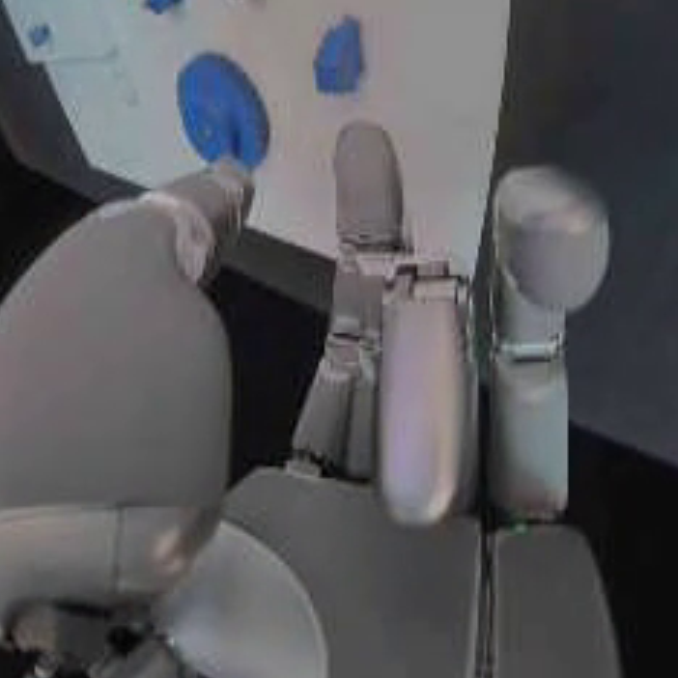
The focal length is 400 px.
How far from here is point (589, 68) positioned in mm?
108

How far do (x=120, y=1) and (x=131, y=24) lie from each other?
1.4 cm

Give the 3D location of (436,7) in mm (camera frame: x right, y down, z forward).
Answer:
(38, -91, 117)

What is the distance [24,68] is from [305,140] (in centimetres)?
35.6

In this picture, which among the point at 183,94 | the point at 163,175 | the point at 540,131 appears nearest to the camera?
the point at 540,131

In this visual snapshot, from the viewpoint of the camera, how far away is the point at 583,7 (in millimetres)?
96

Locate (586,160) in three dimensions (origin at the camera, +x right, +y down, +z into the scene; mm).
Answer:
(99, -50, 133)

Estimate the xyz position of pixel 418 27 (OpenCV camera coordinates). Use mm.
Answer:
(32, -89, 125)

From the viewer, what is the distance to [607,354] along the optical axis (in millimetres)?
192

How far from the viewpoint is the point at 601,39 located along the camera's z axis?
0.100 metres

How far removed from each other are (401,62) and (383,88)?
0.014 meters

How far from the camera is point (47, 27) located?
0.200 metres

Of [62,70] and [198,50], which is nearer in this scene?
[198,50]

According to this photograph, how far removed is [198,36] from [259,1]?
0.050 metres

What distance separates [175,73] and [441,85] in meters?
0.160

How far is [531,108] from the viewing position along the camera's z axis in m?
0.129

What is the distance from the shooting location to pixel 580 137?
12.7cm

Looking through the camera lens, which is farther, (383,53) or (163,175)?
(163,175)

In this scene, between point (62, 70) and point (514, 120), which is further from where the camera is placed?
point (62, 70)

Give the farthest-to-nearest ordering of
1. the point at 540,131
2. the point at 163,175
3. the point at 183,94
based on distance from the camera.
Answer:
the point at 163,175 → the point at 183,94 → the point at 540,131

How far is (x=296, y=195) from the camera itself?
22.5 cm

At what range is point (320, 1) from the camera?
0.435 ft

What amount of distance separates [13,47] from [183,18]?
29.9 cm
